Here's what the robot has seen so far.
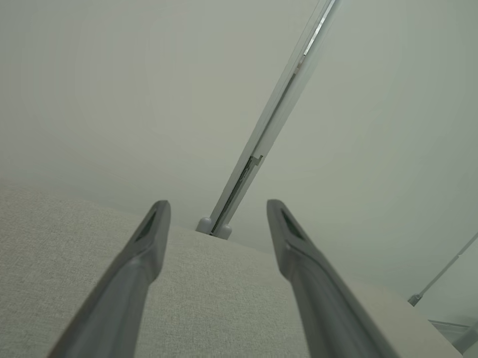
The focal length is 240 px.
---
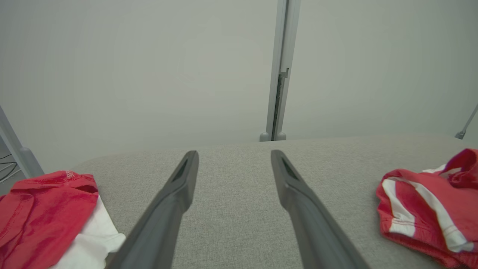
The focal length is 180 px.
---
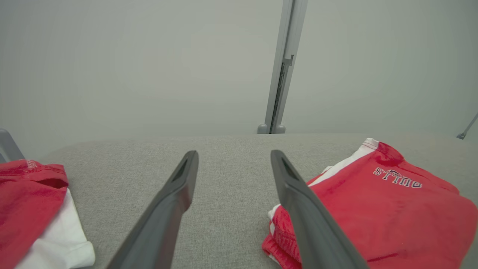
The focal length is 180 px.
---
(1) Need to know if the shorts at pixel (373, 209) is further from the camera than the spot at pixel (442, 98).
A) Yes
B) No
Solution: B) No
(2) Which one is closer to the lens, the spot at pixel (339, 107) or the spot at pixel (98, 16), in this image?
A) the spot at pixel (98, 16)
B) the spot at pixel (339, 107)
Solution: A) the spot at pixel (98, 16)
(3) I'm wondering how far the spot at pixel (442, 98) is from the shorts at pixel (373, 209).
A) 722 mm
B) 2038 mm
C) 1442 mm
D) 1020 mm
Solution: D) 1020 mm
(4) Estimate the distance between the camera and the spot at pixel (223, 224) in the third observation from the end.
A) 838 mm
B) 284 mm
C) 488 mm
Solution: A) 838 mm
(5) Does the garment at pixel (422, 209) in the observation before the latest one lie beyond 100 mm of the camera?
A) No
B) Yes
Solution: B) Yes
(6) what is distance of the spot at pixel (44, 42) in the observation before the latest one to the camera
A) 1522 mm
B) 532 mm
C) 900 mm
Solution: B) 532 mm
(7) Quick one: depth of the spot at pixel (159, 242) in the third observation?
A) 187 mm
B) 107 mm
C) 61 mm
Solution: C) 61 mm
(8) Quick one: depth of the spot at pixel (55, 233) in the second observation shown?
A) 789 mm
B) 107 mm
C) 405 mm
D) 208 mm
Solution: D) 208 mm
